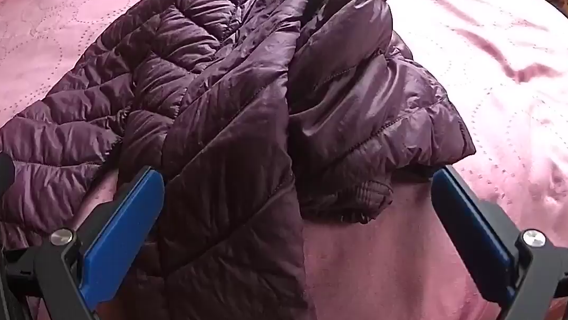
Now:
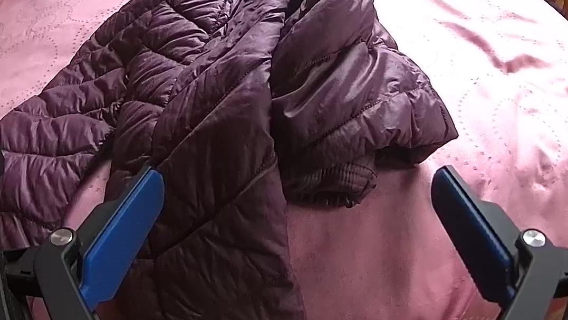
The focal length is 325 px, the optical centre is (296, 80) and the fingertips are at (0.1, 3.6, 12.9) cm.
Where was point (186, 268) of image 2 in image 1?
[199, 287]
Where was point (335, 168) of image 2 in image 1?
[354, 187]
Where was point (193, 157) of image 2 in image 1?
[206, 175]
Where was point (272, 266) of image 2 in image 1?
[288, 287]
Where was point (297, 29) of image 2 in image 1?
[315, 41]
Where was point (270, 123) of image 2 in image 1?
[288, 141]
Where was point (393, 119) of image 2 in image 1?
[414, 137]
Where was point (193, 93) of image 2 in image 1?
[205, 106]
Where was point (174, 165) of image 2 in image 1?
[186, 182]
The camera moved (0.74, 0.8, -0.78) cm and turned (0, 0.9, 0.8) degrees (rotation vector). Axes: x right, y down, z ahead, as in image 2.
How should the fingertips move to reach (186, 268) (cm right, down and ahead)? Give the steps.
Match in image 1: (199, 287)
Lens distortion: too large to triangulate
Depth ≈ 14.5 cm
Right of the camera ≈ -5.8 cm
Down from the camera ≈ 10.0 cm
From the fingertips = (right, down, depth) − fingertips = (-5.8, 10.0, 14.5) − (0.1, 3.6, 12.9) = (-5.9, 6.4, 1.6) cm
Between the fingers? no
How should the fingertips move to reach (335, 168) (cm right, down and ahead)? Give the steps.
Match in image 1: (354, 187)
Lens distortion: too large to triangulate
Depth ≈ 18.5 cm
Right of the camera ≈ 2.3 cm
Down from the camera ≈ 5.2 cm
From the fingertips = (right, down, depth) − fingertips = (2.3, 5.2, 18.5) − (0.1, 3.6, 12.9) = (2.2, 1.6, 5.6) cm
Between the fingers? no
